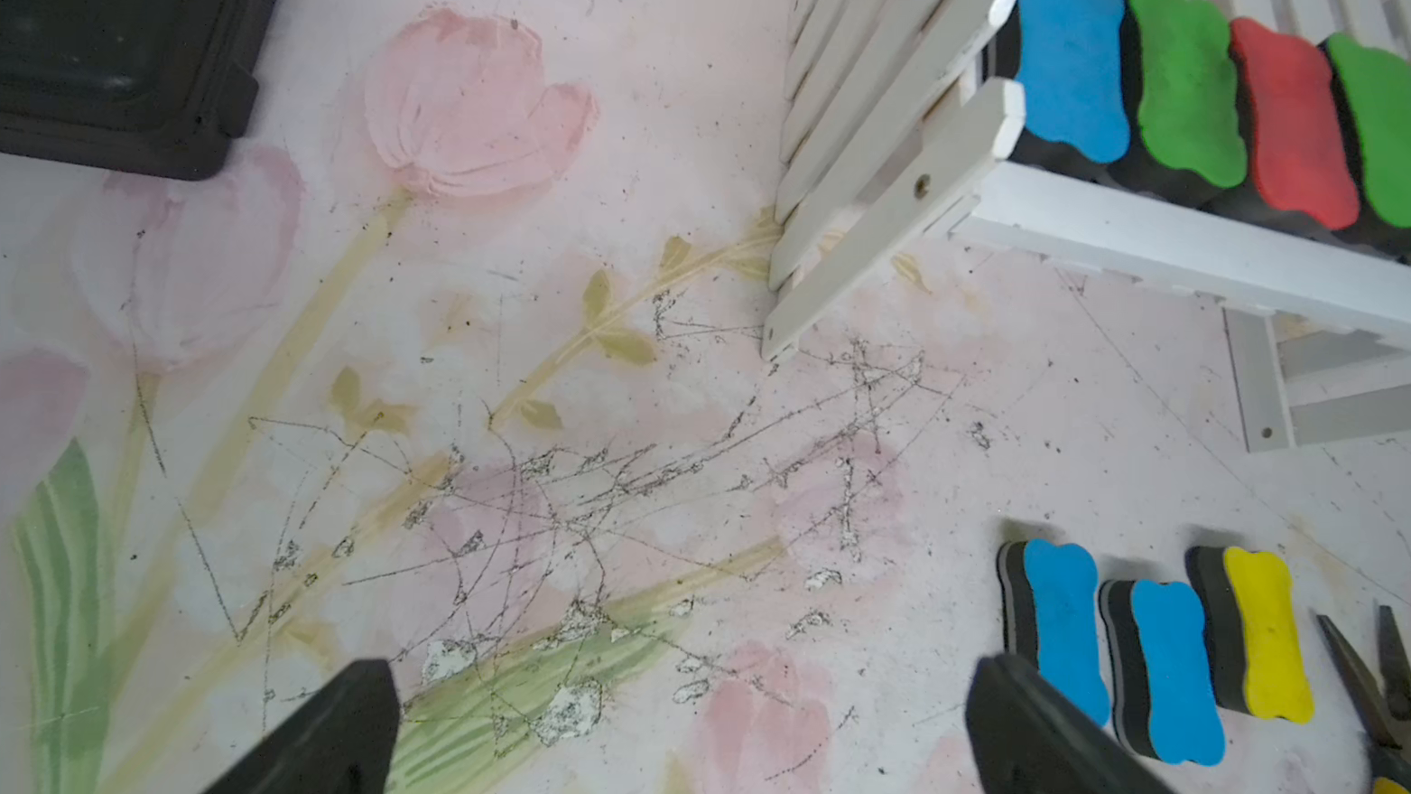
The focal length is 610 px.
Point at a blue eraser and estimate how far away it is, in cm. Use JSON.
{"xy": [1046, 574], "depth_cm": 27.6}
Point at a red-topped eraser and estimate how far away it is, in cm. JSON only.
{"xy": [1299, 172], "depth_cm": 18.3}
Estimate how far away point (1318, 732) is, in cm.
29.9
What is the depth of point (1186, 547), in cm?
31.5
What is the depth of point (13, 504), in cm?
22.5
